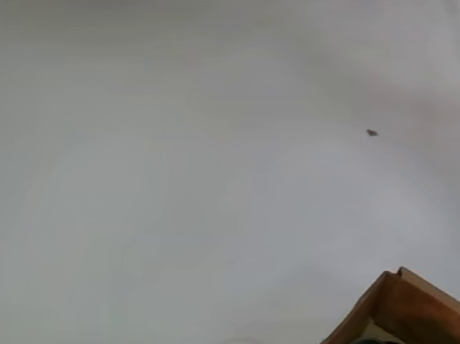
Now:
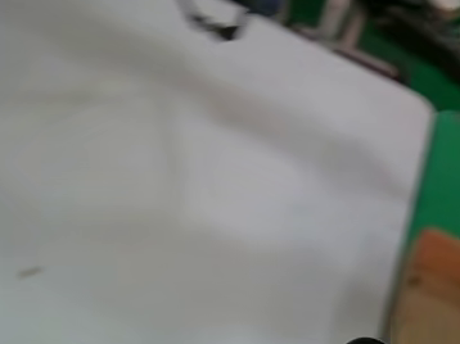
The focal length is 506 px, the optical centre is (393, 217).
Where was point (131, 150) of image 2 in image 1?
[430, 38]
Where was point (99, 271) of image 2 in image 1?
[423, 142]
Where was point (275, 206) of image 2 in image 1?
out of view
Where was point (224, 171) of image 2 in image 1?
out of view
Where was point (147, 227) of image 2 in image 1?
[455, 109]
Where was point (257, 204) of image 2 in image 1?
out of view
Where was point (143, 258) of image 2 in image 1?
[457, 136]
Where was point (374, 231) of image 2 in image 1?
out of view
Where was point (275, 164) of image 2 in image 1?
out of view
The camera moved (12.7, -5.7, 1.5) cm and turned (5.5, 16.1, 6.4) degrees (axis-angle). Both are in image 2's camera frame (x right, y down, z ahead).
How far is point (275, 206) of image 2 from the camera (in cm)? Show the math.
Match in image 1: out of view, so can't triangulate
Depth ~ 49.3 cm
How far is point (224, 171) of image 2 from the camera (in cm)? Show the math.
Match in image 1: out of view, so can't triangulate
Depth ~ 49.8 cm
